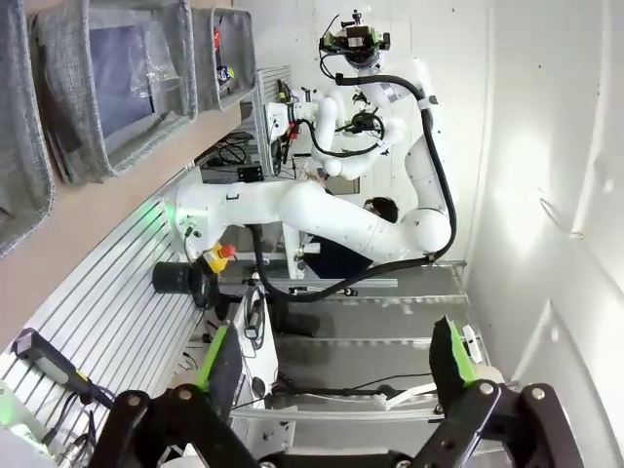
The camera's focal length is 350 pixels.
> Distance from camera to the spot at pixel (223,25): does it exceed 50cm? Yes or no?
yes
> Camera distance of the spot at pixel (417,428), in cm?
243.2cm
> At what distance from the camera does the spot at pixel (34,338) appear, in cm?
38.3cm
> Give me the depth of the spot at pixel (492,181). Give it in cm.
325.7cm
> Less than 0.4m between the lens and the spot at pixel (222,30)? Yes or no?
no
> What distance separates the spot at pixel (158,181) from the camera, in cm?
57.5cm
